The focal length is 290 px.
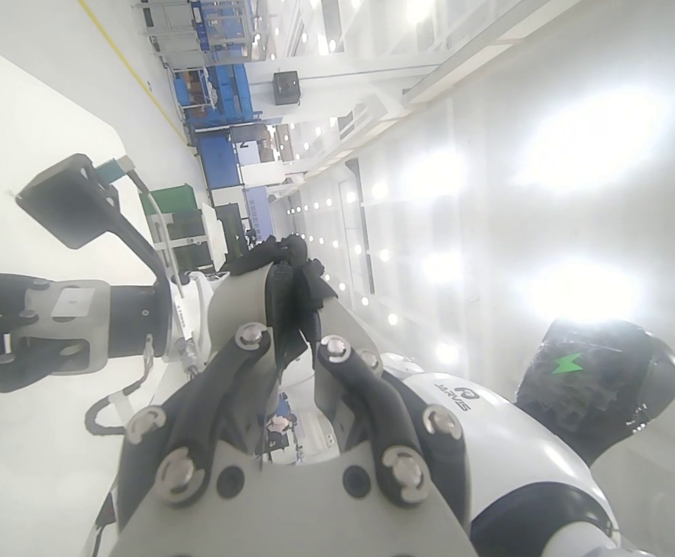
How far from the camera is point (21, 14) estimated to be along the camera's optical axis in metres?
1.307

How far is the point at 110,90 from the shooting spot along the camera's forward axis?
88.68 inches

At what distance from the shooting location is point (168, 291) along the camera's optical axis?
0.206m

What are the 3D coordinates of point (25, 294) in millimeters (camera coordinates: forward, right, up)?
(182, -224, -12)

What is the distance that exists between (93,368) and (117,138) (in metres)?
0.703

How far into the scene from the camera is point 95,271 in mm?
453

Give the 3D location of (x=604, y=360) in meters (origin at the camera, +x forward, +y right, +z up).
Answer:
(0.545, 0.428, -0.134)

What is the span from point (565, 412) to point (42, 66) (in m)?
2.609

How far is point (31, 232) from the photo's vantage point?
0.325m

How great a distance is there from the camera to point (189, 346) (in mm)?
215

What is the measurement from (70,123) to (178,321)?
52.8cm

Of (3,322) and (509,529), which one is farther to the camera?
(509,529)

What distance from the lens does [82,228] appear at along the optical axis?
5.50 inches

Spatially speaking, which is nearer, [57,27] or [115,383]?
[115,383]

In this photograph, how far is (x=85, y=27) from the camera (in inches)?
78.58

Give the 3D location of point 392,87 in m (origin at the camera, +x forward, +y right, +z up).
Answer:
(5.266, 0.909, 3.359)

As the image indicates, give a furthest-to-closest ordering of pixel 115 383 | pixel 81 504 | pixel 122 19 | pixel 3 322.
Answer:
pixel 122 19 > pixel 115 383 > pixel 81 504 > pixel 3 322

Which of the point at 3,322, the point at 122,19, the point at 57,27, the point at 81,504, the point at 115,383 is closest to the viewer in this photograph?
the point at 3,322

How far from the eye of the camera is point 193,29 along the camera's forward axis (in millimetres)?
3933

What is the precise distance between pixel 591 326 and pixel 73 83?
281.8 cm

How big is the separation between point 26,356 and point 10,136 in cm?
36.4

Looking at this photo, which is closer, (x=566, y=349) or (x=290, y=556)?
(x=290, y=556)

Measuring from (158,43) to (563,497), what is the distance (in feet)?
18.800
